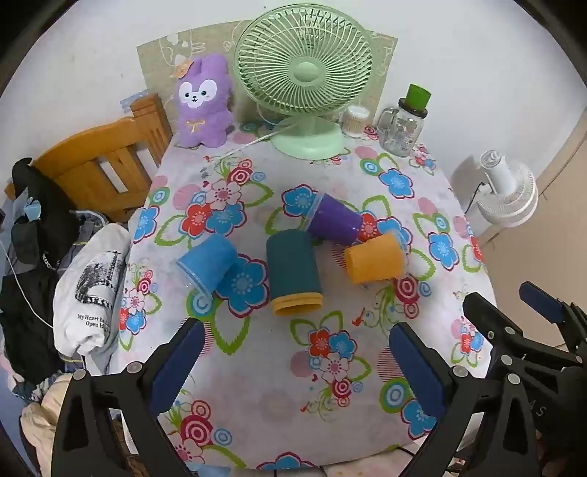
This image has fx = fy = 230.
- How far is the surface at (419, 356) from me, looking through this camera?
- 76 millimetres
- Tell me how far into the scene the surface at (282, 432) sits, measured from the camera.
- 234 millimetres
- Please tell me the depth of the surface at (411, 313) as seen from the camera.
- 317 millimetres
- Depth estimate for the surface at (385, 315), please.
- 314 millimetres
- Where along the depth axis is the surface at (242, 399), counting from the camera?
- 253 millimetres
